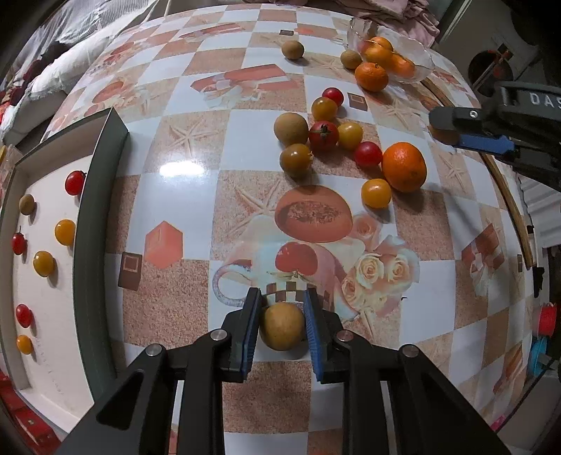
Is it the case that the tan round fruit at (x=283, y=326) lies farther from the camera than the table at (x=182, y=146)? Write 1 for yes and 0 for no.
0
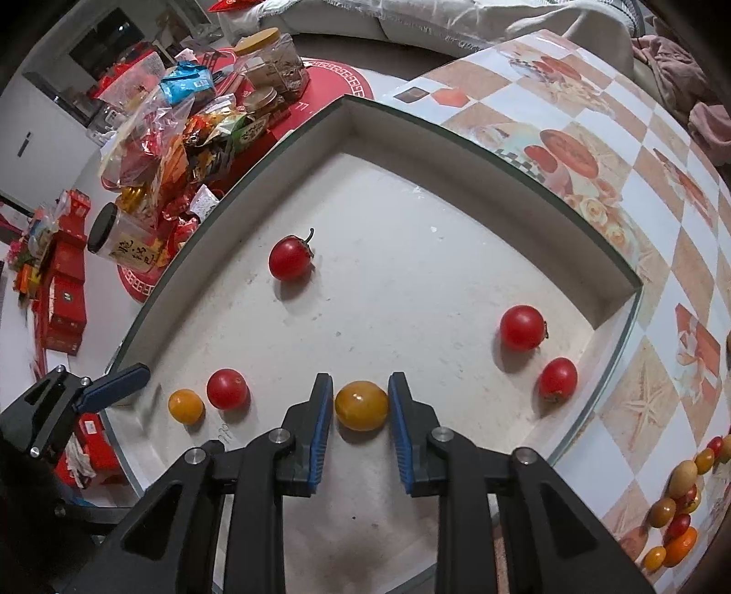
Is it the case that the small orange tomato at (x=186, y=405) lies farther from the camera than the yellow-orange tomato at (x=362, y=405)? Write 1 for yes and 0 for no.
1
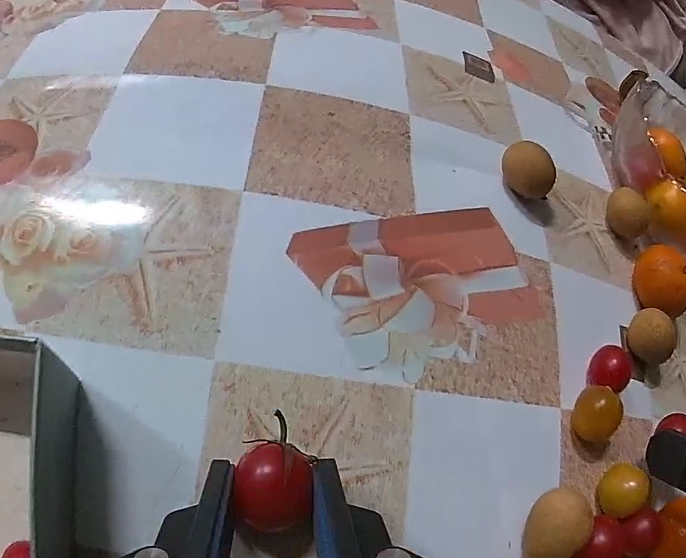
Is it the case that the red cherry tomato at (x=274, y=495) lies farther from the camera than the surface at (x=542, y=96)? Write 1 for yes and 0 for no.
0
